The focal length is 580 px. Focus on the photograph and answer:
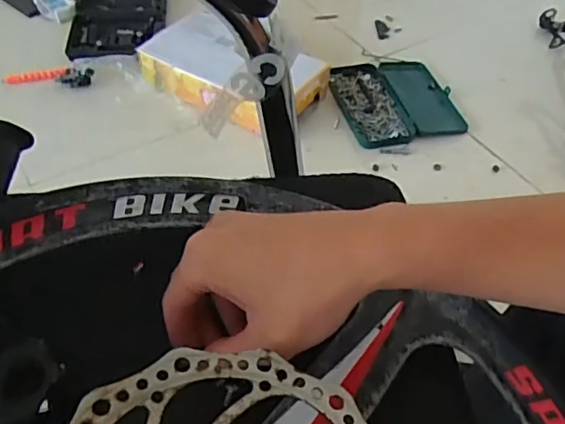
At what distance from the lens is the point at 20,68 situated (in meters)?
1.263

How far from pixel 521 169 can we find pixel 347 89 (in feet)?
1.325

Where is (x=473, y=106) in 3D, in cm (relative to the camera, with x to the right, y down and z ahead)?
(42.8, -23.7, 127.1)

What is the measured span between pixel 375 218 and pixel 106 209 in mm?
160

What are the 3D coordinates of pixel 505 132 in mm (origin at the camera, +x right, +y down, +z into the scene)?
(485, -172, 1231)

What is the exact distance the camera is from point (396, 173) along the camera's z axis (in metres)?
1.086

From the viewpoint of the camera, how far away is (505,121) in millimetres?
1273

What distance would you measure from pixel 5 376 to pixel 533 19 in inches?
61.62

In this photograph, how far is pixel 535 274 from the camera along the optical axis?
26.8 centimetres

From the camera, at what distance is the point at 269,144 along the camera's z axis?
1.408 feet

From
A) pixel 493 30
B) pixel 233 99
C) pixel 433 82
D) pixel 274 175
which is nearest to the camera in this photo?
pixel 233 99

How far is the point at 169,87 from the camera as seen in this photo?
118.7 cm

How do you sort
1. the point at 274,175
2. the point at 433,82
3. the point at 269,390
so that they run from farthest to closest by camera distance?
the point at 433,82 → the point at 274,175 → the point at 269,390

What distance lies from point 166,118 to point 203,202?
85.9 cm

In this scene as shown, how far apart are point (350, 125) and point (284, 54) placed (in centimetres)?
82.3

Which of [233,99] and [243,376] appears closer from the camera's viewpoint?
[243,376]

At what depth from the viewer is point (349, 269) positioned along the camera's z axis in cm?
26.8

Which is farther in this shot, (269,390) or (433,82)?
(433,82)

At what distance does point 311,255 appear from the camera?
271mm

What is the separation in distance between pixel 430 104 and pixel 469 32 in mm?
369

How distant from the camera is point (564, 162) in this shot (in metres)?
1.244

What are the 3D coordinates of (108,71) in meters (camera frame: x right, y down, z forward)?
(-0.357, -0.289, 1.199)

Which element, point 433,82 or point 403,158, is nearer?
point 403,158
